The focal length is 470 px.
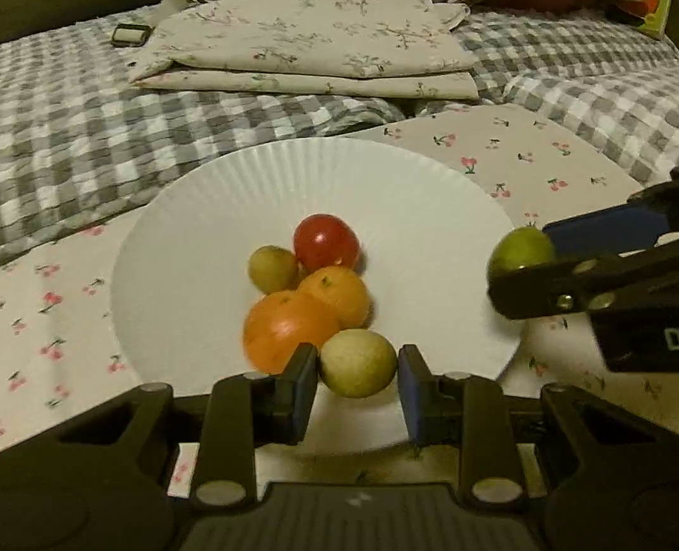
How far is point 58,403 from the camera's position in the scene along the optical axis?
0.668 feet

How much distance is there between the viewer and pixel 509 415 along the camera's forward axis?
88 mm

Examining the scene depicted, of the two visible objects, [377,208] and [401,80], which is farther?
[401,80]

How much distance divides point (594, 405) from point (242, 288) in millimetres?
199

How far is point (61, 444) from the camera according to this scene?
0.219 feet

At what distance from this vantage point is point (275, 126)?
0.337 metres

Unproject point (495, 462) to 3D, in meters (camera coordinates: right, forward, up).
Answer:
(0.025, 0.069, -0.031)

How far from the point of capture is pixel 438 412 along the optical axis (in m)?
0.106

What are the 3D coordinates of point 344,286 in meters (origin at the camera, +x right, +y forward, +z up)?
(0.002, 0.220, -0.005)

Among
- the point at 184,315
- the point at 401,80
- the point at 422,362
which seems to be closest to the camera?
the point at 422,362

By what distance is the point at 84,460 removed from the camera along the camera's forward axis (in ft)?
0.209

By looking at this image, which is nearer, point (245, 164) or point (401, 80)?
point (245, 164)

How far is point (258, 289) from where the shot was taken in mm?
251

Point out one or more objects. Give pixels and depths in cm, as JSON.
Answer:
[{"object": "pale yellow-green fruit", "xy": [359, 363], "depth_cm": 14.6}, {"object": "white ribbed plate", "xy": [415, 191], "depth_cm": 27.8}, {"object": "red tomato", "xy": [327, 240], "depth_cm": 24.3}, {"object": "small green-yellow fruit", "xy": [273, 267], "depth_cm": 24.2}, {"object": "green fruit", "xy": [521, 248], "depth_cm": 16.2}]

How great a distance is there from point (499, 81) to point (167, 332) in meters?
0.376

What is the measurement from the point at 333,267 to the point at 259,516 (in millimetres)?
179

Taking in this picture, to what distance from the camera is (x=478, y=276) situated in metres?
0.232

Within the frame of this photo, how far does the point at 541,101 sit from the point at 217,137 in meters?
0.273
